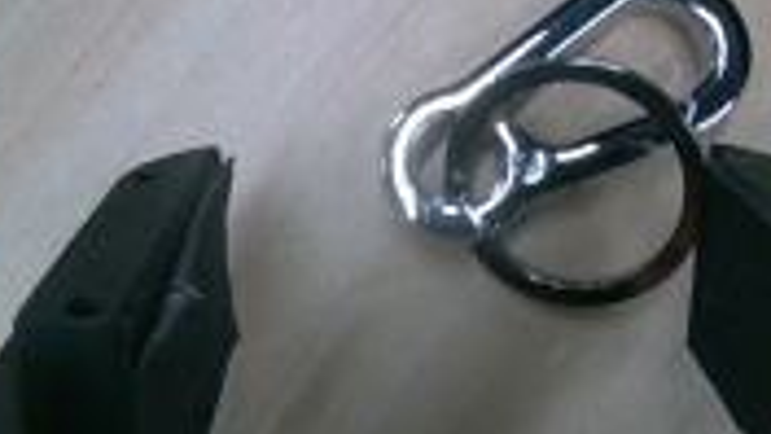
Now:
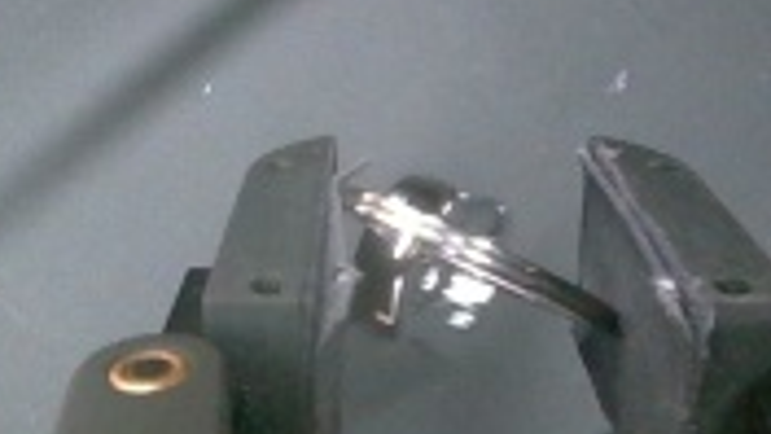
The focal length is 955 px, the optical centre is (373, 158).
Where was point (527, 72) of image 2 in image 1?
out of view
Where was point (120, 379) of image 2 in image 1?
on the gripper
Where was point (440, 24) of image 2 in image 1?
out of view
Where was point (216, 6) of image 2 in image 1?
out of view
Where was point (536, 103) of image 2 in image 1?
out of view
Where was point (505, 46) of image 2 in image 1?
out of view
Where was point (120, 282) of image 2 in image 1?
out of view
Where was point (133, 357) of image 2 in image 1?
on the gripper
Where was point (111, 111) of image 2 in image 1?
out of view
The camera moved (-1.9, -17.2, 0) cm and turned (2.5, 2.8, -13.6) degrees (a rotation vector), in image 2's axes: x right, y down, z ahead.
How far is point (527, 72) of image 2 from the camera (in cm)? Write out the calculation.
In image 1: out of view, so can't triangulate
Estimated depth ≈ 15.2 cm
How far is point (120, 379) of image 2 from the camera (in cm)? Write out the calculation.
In image 1: it moves with the camera, so can't triangulate
Estimated depth ≈ 7.0 cm
